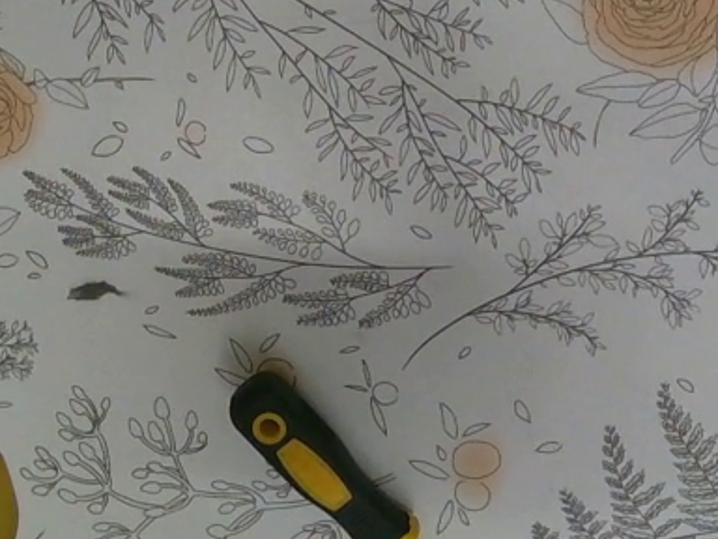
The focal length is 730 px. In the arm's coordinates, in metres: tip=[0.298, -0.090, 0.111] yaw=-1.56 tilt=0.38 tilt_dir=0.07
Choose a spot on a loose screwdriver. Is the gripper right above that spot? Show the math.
Loose screwdriver: pixel (318, 481)
Spot straight below the gripper: (383, 315)
Offset right in the picture ≈ -0.017 m
Offset up in the picture ≈ -0.039 m
Picture right, in the arm's axes = (cos(yaw), sin(yaw)) = (cos(-1.56), sin(-1.56)) = (0.011, -1.000)
Picture up, in the arm's axes = (-sin(yaw), cos(yaw)) = (1.000, 0.011)
Move = offset right × picture right + offset up × picture up = -0.017 × (0.011, -1.000) + (-0.039) × (1.000, 0.011) = (-0.039, 0.017) m
Goal = tip + move = (0.298, -0.090) + (-0.039, 0.017) = (0.259, -0.073) m
Length of the move = √((-0.039)² + 0.017²) = 0.043 m
Lined up (within 0.02 m)? 0.043 ≥ 0.02, so no
